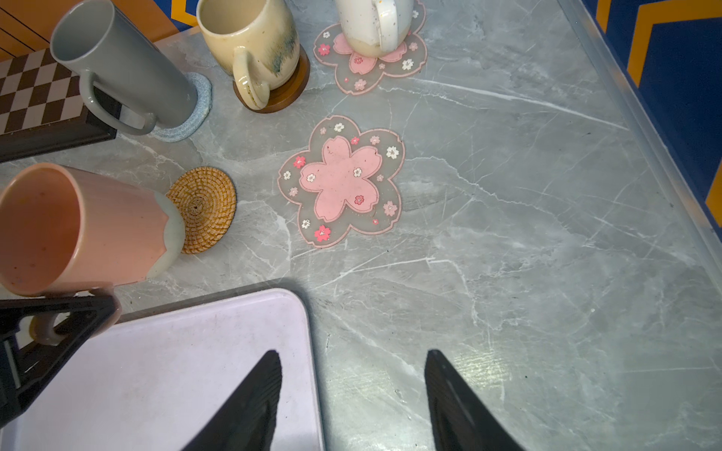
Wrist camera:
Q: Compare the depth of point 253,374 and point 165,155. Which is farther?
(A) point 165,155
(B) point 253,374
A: A
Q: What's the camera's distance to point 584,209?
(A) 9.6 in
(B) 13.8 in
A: A
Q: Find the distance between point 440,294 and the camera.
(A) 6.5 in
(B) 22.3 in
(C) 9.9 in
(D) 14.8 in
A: C
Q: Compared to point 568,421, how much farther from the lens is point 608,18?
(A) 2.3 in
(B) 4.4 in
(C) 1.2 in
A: B
